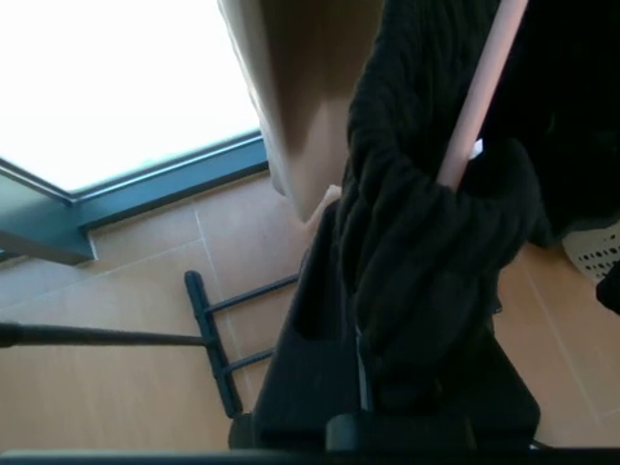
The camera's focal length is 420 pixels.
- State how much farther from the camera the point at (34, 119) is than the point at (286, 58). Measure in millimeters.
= 326
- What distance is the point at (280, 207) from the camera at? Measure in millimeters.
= 1212
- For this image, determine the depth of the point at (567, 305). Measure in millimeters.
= 1122
